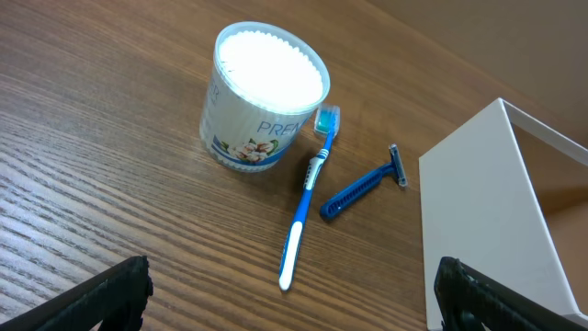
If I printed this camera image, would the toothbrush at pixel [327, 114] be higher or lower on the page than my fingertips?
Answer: higher
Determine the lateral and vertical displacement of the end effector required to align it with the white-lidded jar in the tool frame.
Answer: left by 2.5 cm / up by 1.7 cm
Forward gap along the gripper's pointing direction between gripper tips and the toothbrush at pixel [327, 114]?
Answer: roughly 22.8 cm
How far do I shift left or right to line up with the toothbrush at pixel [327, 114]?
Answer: right by 3.3 cm
